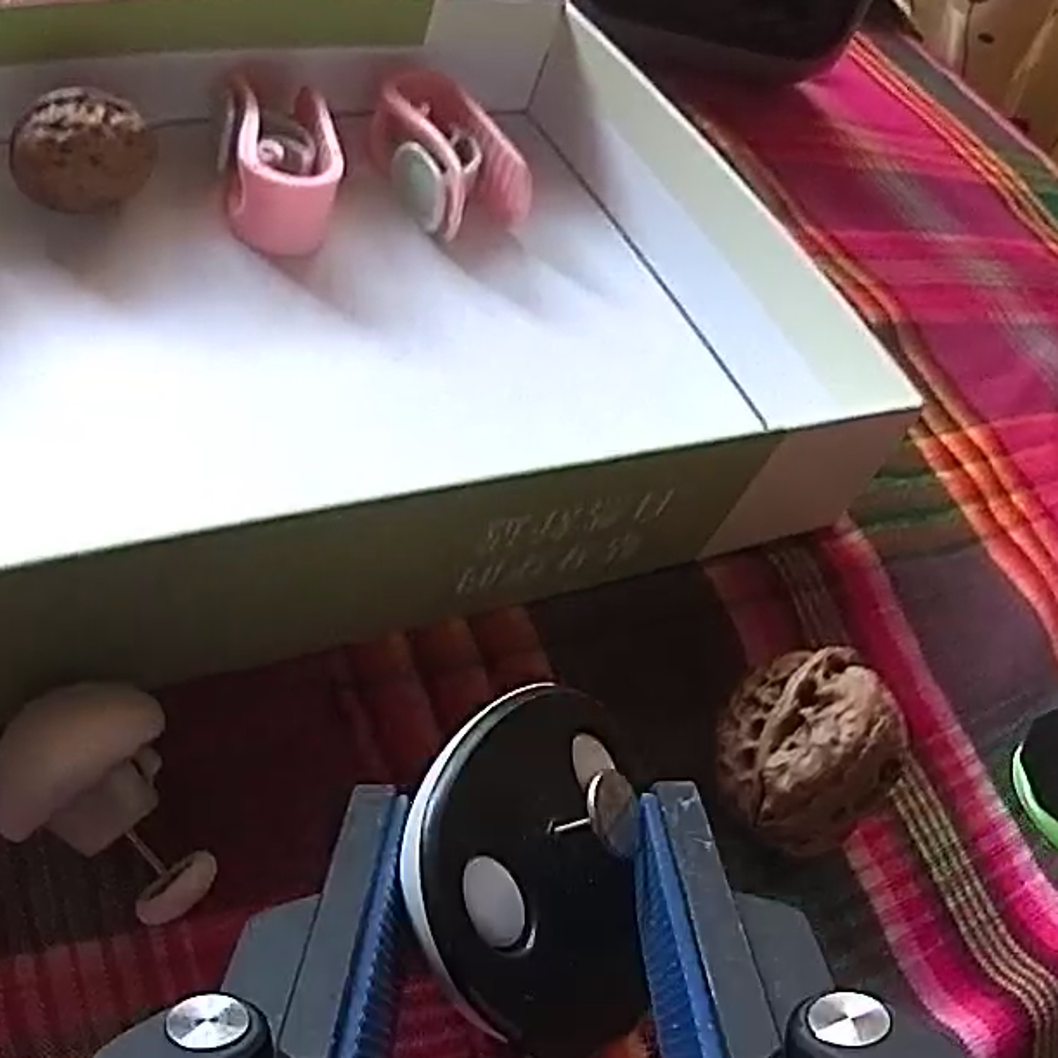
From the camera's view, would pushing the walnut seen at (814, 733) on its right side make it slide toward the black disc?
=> Yes
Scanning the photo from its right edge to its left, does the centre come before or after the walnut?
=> After
